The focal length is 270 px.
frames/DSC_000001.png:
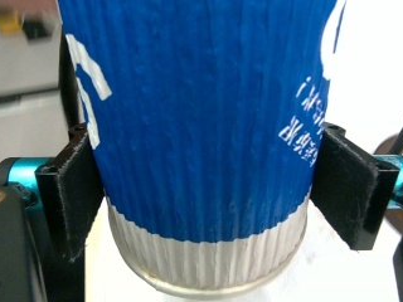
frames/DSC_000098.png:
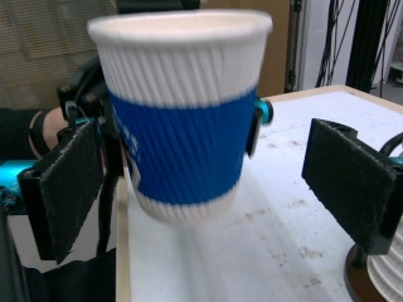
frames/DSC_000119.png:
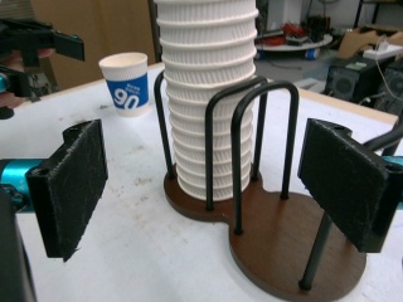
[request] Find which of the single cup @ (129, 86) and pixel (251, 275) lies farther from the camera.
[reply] the single cup @ (129, 86)
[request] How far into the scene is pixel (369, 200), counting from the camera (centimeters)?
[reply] 7.9 centimeters
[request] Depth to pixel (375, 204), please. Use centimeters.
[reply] 7.7 centimeters
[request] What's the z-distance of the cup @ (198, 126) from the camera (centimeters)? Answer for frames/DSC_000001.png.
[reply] 5.7 centimeters
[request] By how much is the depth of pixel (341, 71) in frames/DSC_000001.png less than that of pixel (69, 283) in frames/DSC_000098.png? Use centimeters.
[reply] 4.6 centimeters
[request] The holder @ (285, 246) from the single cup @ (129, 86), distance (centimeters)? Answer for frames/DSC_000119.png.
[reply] 33.1 centimeters
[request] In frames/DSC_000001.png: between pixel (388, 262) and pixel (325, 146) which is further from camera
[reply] pixel (388, 262)
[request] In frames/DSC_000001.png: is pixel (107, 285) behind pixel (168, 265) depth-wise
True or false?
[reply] true
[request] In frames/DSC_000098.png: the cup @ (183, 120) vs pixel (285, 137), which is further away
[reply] pixel (285, 137)
